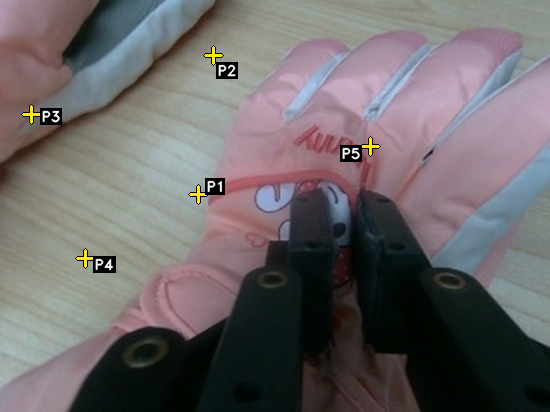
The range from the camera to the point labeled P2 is 172 mm.
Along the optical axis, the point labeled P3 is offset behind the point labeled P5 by 21 mm.
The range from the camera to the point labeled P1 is 145 mm.
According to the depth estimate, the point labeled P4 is 136 mm from the camera.
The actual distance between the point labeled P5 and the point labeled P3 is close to 120 mm.
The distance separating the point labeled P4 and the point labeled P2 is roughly 102 mm.
